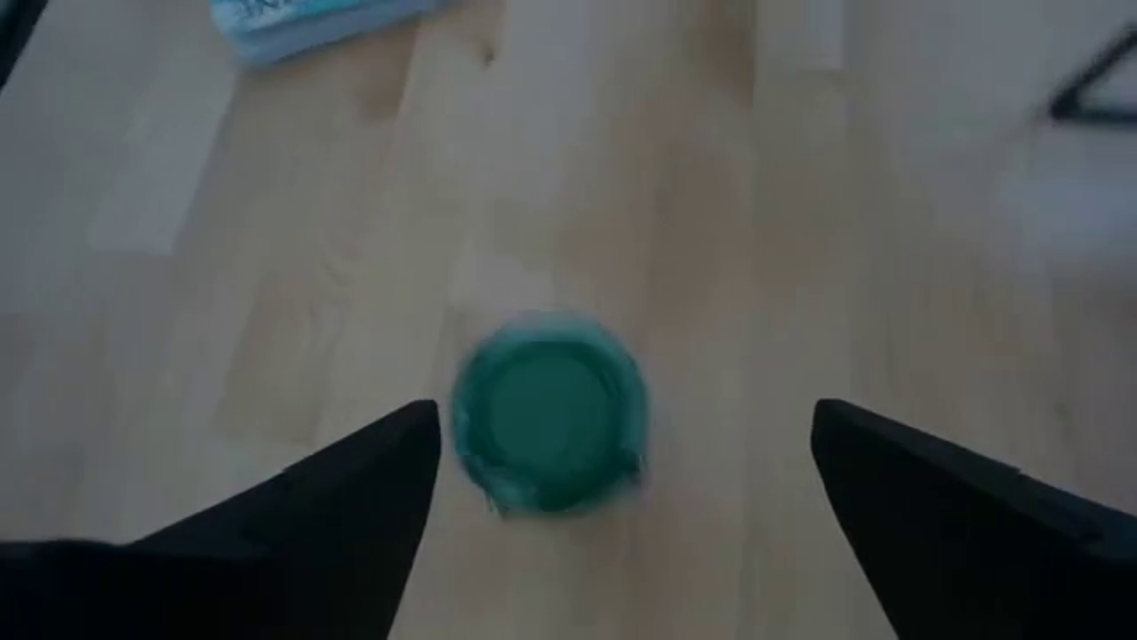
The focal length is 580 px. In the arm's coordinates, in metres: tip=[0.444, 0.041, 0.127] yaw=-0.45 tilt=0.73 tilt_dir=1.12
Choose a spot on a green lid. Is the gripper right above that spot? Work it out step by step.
Green lid: pixel (546, 413)
Spot straight below the gripper: (623, 435)
Error right in the picture ≈ -0.016 m
Error up in the picture ≈ 0.004 m
Picture right, in the arm's axes = (cos(yaw), sin(yaw)) = (cos(-0.45), sin(-0.45)) = (0.900, -0.435)
Picture up, in the arm's axes = (-sin(yaw), cos(yaw)) = (0.435, 0.900)
Move = error right × picture right + error up × picture up = -0.016 × (0.900, -0.435) + 0.004 × (0.435, 0.900) = (-0.013, 0.011) m
New position = tip + move = (0.444, 0.041) + (-0.013, 0.011) = (0.431, 0.052) m
Length of the move = √((-0.013)² + 0.011²) = 0.017 m
Lined up (within 0.02 m)? 0.017 < 0.02, so yes
